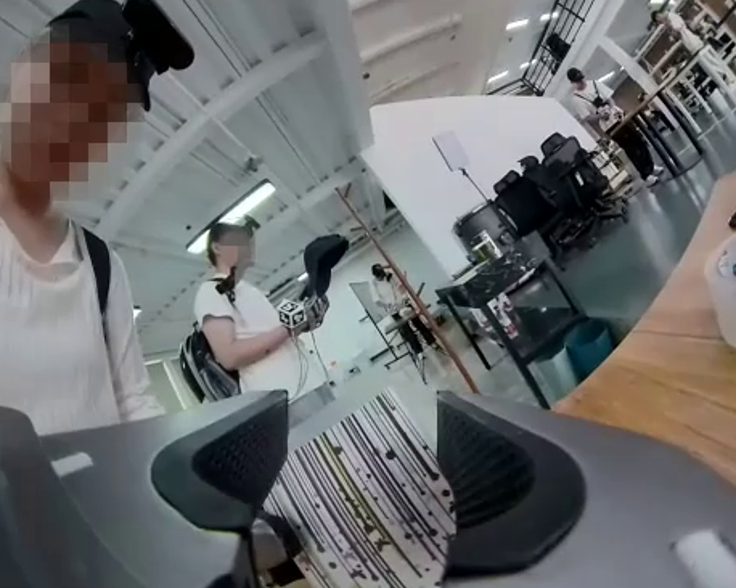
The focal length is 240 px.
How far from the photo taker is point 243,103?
1332mm

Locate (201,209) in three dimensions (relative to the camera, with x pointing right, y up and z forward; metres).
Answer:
(-1.829, 0.905, 2.230)

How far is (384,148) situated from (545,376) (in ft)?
10.032

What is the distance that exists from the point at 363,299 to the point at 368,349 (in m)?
0.975

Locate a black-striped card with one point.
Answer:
(365, 519)

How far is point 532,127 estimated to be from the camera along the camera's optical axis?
292.5 centimetres

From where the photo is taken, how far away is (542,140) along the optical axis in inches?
113.06

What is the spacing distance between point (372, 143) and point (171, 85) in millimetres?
2145

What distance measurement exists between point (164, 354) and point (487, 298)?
530.3 cm

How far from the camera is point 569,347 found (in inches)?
40.68

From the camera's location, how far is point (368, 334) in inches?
178.86

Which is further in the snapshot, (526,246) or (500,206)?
(500,206)

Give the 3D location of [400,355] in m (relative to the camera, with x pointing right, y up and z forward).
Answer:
(0.595, -1.121, 4.331)

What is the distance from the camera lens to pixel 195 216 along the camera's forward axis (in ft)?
7.355

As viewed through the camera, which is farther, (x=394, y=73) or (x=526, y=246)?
(x=394, y=73)

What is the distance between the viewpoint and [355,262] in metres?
4.753

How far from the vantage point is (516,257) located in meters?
1.120

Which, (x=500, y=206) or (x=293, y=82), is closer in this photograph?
(x=293, y=82)
